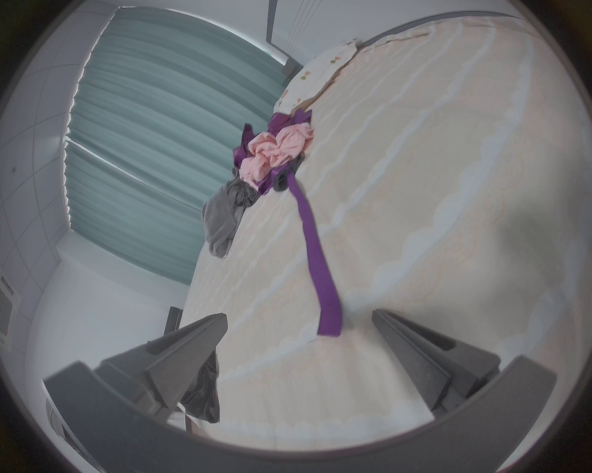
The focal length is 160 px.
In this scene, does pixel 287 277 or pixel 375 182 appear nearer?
pixel 375 182

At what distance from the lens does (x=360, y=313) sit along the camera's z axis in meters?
0.09

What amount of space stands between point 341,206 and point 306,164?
5.76 inches

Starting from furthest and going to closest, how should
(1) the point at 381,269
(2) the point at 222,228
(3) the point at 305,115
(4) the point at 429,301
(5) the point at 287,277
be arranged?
(2) the point at 222,228, (3) the point at 305,115, (5) the point at 287,277, (1) the point at 381,269, (4) the point at 429,301

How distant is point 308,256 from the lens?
15.7 centimetres

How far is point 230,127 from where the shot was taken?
4.002 ft

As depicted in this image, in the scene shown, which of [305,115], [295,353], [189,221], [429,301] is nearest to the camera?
[429,301]

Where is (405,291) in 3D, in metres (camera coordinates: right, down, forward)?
(0.063, 0.031, 0.078)

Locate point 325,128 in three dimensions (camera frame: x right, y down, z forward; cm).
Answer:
(5.7, -20.5, 26.5)

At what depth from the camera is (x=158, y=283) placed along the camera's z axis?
2105 millimetres

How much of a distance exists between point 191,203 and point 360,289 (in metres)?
1.98

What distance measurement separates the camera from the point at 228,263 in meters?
0.41

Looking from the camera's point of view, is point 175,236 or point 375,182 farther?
point 175,236

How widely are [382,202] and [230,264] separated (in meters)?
0.37

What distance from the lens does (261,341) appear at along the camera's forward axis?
16.3cm

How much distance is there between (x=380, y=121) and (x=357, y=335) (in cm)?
21.7

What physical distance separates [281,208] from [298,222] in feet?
0.25

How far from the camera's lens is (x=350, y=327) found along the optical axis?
0.10m

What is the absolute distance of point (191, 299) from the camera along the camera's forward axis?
0.83 meters

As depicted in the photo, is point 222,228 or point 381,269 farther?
point 222,228

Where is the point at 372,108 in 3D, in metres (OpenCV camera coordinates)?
(0.106, -0.179, 0.173)

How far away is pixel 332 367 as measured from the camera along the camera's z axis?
9.0cm

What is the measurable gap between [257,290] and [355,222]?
16.3cm
